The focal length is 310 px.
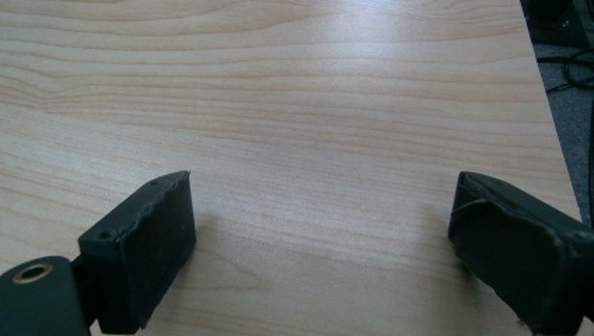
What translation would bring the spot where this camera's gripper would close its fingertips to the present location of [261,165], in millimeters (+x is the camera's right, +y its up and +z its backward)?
(-22, 7, -3)

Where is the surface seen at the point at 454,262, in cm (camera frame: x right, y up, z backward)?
(5.1, -3.1, -9.8)

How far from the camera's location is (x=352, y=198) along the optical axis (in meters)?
0.109

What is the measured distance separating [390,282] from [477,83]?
0.096 meters

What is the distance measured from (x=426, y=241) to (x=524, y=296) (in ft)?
0.126

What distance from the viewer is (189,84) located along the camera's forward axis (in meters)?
0.135

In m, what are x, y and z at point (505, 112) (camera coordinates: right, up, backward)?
(0.086, 0.023, -0.125)

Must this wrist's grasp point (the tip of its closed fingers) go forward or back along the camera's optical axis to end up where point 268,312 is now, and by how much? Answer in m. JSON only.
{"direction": "back", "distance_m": 0.021}

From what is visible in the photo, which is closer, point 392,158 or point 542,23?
point 392,158

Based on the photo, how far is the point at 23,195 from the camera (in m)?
0.111

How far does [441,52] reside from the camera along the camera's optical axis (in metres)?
0.142

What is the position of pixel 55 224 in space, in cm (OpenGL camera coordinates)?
(-8.4, -2.0, -10.6)

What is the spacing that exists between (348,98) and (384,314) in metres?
0.083

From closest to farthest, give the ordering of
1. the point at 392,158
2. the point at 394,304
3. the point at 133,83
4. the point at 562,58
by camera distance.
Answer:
the point at 394,304
the point at 392,158
the point at 133,83
the point at 562,58

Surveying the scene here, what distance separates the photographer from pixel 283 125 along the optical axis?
0.124 meters

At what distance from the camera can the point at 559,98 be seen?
950 millimetres

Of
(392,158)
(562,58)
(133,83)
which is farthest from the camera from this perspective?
(562,58)

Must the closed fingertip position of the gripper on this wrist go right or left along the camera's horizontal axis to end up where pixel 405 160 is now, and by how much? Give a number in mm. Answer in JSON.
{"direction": "right", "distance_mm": 32}

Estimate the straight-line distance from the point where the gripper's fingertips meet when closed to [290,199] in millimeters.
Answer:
12

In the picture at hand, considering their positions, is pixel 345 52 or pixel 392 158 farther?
pixel 345 52

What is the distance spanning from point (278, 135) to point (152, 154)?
0.050 metres

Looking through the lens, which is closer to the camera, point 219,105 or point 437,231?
point 437,231

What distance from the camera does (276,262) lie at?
3.88 inches

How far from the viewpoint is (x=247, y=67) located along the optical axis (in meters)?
0.139

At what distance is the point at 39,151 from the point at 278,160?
0.311 feet

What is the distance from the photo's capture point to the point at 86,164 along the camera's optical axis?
0.383ft

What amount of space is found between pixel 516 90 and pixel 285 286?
0.126 metres
